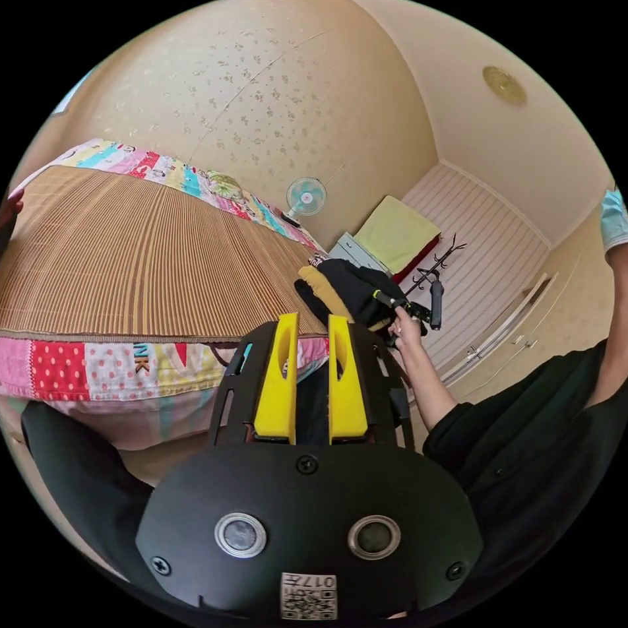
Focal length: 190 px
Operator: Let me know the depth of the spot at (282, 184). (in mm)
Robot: About 1793 mm from the camera.
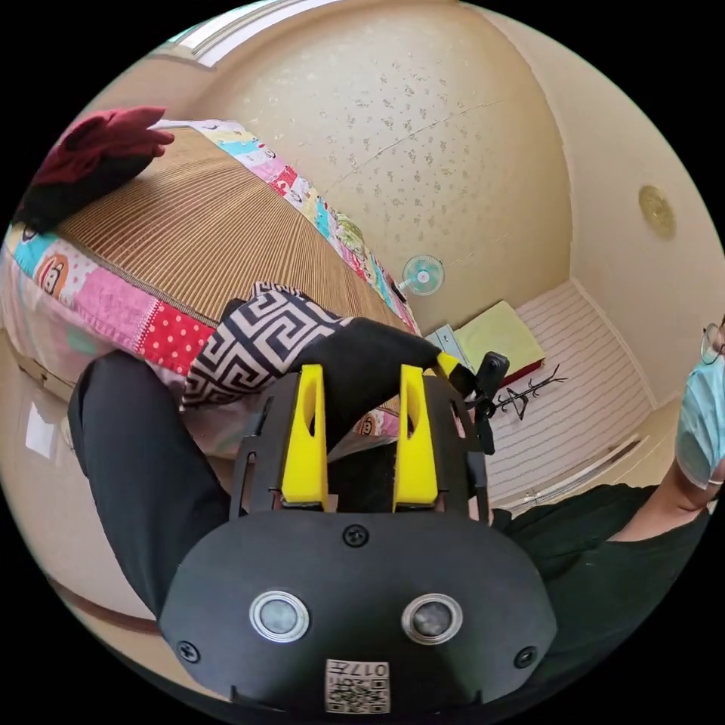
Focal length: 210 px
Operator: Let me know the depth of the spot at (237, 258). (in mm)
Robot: About 443 mm from the camera.
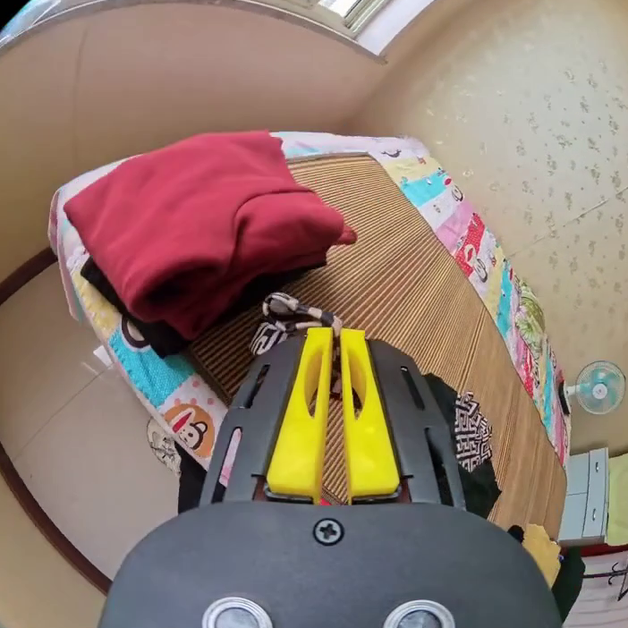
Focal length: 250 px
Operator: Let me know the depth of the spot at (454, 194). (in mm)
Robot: About 1378 mm from the camera.
